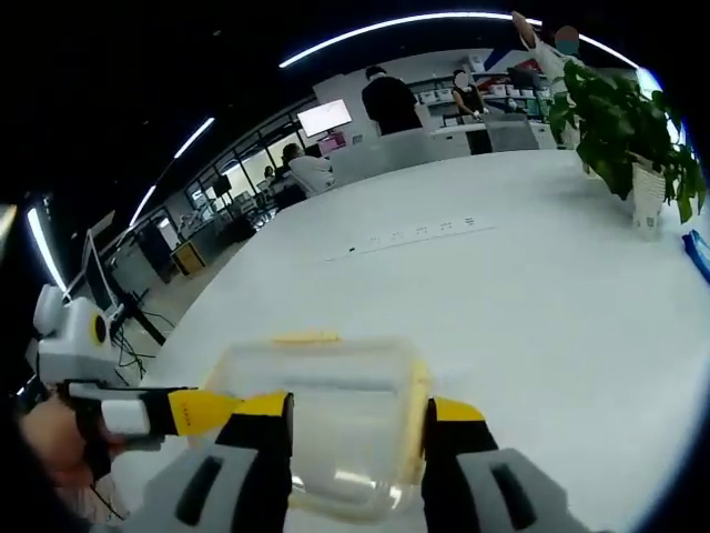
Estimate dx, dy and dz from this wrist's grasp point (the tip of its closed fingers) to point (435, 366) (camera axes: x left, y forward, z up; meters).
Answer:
(-0.058, 0.060, -0.016)

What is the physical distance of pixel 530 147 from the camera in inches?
47.78

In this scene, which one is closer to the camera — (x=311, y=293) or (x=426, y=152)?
(x=311, y=293)

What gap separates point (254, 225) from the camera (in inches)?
170.09

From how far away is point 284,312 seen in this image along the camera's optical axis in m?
0.34

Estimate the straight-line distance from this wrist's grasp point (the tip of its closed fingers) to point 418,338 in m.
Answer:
0.10

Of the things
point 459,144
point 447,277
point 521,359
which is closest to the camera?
point 521,359

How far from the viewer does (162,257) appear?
420.1 centimetres

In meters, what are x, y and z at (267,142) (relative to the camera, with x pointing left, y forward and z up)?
(1.934, 4.160, 3.114)

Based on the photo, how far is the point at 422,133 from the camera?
756mm

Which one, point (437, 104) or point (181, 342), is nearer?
point (181, 342)

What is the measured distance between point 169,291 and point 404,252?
5493 millimetres

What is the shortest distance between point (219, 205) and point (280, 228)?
15.703ft

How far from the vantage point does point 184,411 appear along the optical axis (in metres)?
0.10

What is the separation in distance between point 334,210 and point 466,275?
506 millimetres

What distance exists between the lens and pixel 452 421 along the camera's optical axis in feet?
0.26

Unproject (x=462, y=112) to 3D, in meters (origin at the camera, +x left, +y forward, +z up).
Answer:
(-1.652, 2.633, 2.693)

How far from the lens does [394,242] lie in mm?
383

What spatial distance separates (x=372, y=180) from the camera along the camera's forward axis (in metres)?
0.85

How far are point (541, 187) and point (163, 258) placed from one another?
21.055ft

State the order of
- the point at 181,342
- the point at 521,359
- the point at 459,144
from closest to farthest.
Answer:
the point at 521,359 → the point at 181,342 → the point at 459,144

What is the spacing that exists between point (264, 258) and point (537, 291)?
1.917ft

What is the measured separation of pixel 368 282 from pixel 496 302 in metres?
0.17

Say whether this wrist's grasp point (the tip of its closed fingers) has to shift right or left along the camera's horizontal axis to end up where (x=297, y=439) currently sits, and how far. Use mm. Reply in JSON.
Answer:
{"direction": "left", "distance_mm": 58}

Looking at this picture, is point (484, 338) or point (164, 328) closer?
point (484, 338)

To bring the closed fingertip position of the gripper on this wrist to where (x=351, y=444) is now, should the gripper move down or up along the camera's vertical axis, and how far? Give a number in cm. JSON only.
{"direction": "down", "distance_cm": 5.9}

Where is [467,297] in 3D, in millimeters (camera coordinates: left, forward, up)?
(-121, 233, -13)
